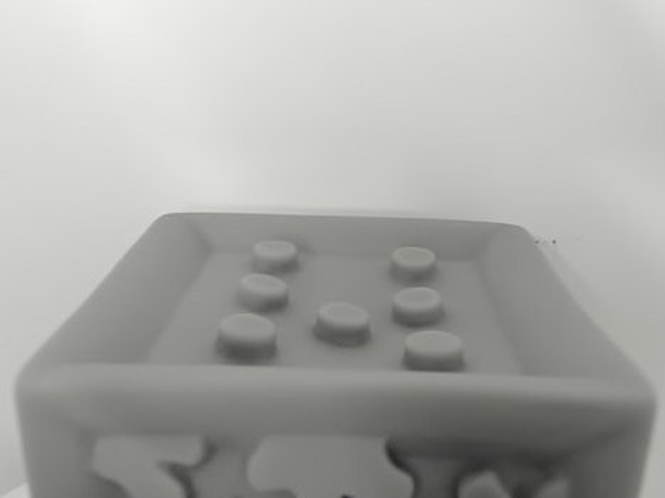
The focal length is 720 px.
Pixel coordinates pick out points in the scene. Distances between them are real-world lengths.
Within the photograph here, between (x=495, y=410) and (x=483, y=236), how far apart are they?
0.045 m

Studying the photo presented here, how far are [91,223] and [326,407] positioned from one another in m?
0.061

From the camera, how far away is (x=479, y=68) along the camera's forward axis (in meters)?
0.106

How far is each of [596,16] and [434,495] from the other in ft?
0.236

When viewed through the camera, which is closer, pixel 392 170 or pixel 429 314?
pixel 429 314

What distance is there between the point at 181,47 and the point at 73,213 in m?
0.031

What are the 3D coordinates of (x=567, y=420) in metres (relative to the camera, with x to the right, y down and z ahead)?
(0.022, 0.016, 0.068)

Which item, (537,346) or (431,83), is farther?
(431,83)

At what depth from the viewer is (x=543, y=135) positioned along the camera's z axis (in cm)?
10.8

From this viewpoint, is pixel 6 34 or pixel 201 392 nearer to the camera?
pixel 201 392

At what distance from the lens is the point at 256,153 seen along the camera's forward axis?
4.30 inches

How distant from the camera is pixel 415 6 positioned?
0.339 ft

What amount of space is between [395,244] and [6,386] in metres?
0.069

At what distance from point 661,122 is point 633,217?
0.049ft

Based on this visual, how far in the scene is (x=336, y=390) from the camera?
0.067 meters

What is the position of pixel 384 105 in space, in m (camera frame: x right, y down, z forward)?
(0.008, -0.021, 0.107)

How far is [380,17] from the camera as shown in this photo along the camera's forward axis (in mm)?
104

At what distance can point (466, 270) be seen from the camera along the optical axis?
0.099m

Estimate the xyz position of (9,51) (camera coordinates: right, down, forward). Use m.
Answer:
(-0.047, -0.029, 0.105)

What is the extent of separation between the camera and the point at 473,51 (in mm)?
105

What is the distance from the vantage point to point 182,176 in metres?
0.110
